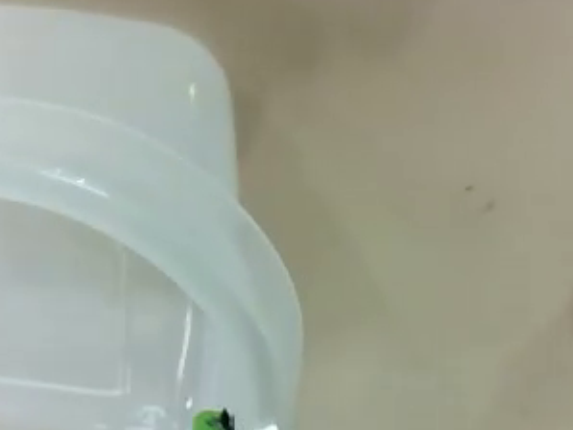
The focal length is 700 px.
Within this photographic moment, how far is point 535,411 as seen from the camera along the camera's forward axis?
230mm

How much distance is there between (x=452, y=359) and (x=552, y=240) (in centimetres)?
5.2

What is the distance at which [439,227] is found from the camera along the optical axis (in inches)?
7.60

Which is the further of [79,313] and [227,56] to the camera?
[79,313]

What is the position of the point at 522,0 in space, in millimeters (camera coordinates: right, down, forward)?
(57, -53, 159)

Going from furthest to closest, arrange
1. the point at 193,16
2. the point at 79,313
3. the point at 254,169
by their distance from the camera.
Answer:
the point at 79,313 > the point at 254,169 > the point at 193,16

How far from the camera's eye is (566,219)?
0.189 m

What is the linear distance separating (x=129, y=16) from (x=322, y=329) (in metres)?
0.109

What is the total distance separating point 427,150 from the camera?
7.13 inches

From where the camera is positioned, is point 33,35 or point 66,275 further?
point 66,275

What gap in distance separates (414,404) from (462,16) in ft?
0.429

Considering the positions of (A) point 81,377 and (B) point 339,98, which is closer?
(B) point 339,98

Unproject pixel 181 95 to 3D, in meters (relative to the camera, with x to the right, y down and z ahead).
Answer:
(-0.026, -0.030, 0.172)

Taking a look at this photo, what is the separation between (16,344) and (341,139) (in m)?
0.126

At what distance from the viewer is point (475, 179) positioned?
0.184 meters

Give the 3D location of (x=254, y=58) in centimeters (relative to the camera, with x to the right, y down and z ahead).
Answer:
(-0.7, -3.9, 17.0)

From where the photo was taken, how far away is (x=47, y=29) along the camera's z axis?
0.165m

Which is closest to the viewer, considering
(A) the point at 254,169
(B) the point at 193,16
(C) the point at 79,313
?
(B) the point at 193,16

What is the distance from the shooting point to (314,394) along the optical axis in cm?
22.8

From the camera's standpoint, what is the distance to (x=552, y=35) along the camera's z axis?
162 mm

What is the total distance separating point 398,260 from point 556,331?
6.0cm

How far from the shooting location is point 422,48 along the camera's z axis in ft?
0.546
